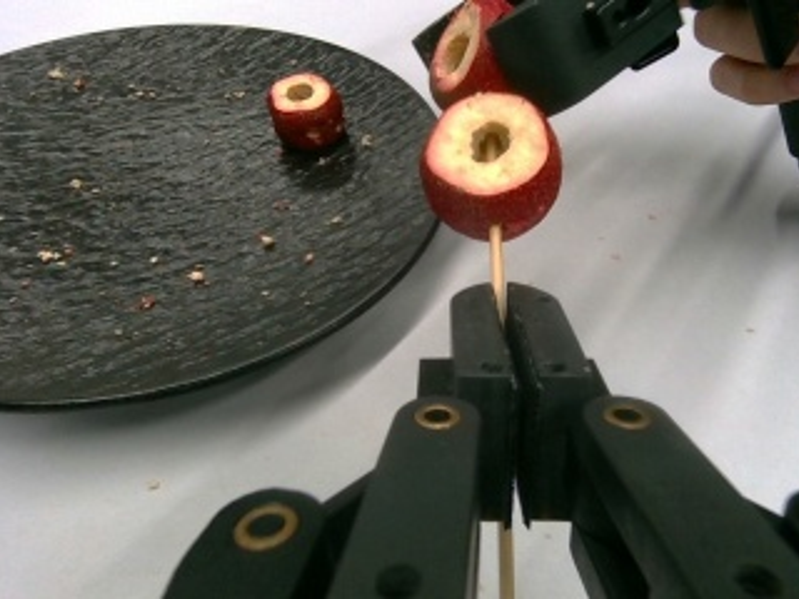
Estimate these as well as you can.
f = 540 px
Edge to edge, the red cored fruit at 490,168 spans 2.6cm.
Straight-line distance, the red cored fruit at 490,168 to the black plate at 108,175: 17.5cm.
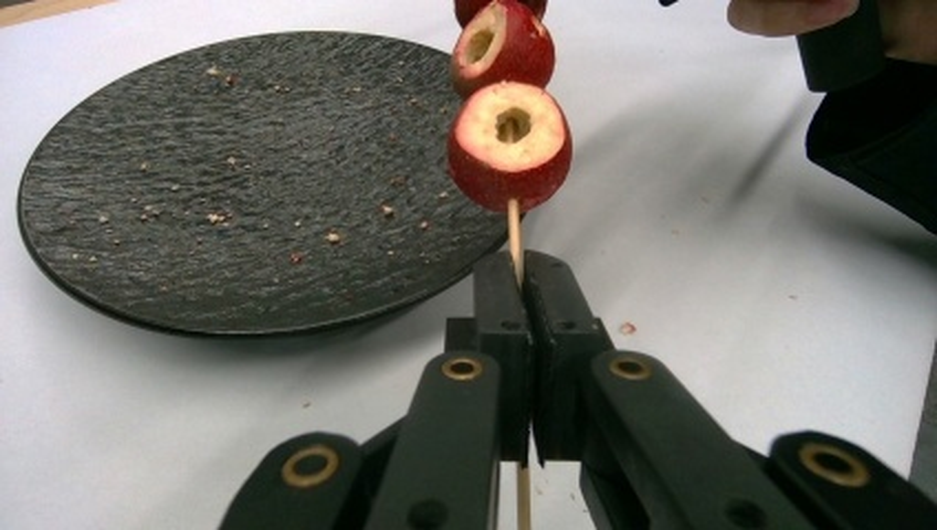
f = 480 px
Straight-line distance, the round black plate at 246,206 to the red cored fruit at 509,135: 14.2cm.
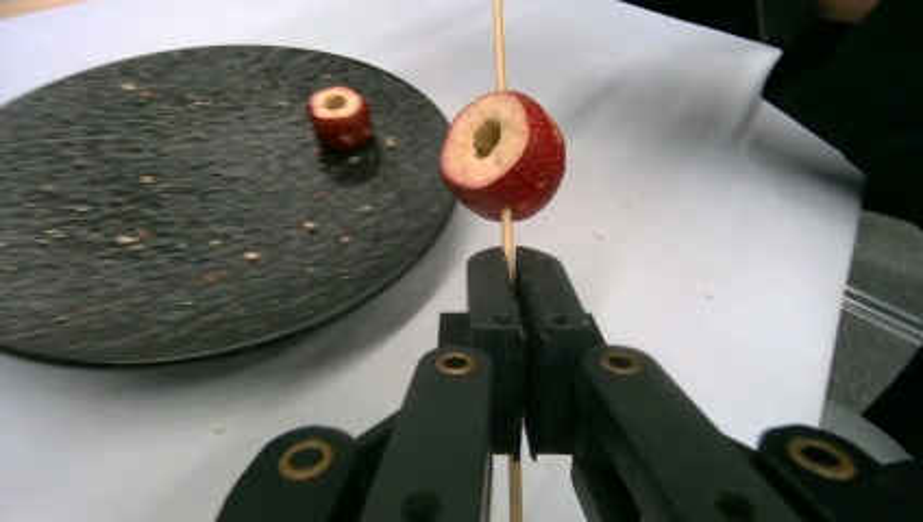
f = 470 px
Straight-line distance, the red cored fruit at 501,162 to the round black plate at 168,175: 18.4cm.
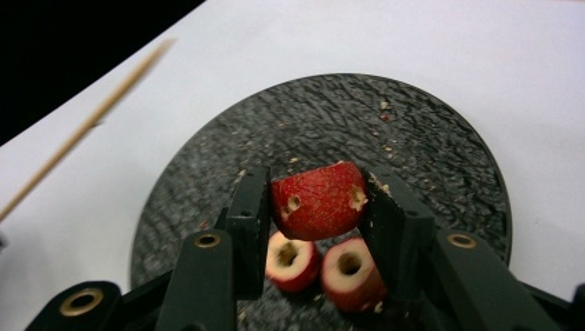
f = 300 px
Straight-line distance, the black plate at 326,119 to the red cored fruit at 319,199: 13.2cm.
